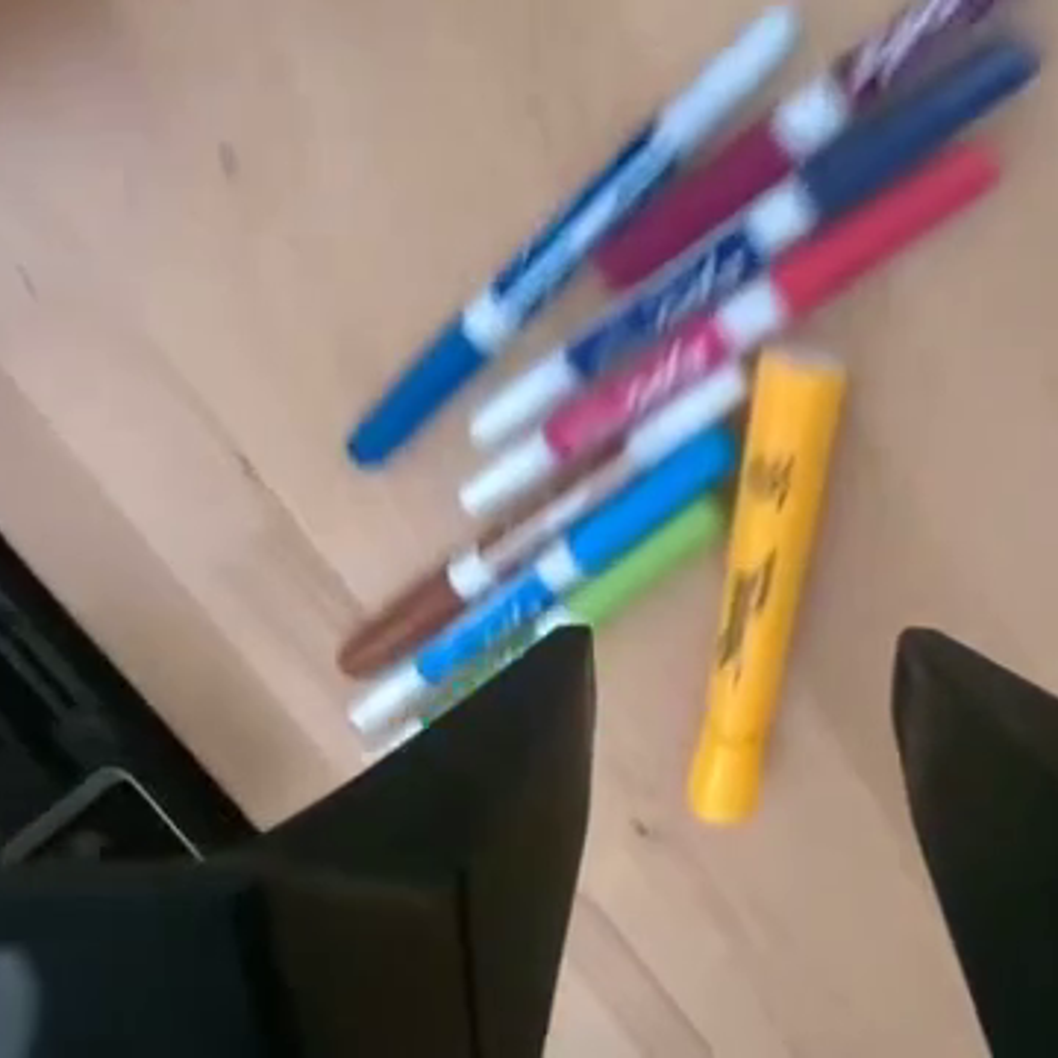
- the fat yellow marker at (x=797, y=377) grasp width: 1.7 centimeters.
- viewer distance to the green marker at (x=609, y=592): 24.2 centimeters.
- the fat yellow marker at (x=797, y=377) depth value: 20.6 centimeters.
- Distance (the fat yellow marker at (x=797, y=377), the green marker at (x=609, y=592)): 7.4 centimeters.
